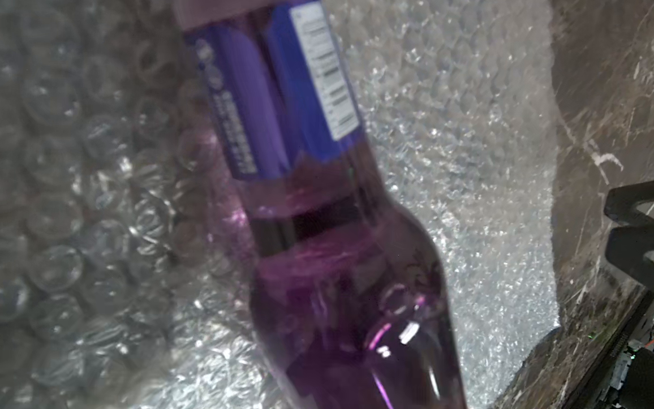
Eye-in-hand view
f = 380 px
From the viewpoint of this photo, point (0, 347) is 9cm away.
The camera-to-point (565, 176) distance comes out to 22cm.
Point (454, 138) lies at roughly 16cm from the camera.
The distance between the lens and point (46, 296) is 9cm.
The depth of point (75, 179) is 9cm.
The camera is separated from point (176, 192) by 10cm.
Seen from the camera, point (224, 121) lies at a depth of 7cm.
